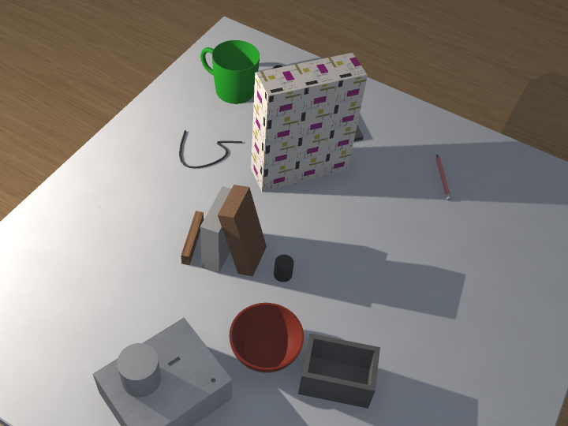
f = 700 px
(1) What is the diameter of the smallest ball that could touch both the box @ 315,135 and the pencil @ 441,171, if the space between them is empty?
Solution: ~17.2 cm
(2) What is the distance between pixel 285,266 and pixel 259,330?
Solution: ~11.1 cm
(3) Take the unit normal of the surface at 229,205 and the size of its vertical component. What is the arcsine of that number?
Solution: ~76°
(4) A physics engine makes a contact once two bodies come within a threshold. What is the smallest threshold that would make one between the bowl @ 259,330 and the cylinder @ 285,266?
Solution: ~6.9 cm
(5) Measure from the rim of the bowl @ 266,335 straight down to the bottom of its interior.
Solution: ~4.1 cm
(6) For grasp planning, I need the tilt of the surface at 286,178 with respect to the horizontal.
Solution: ~90°
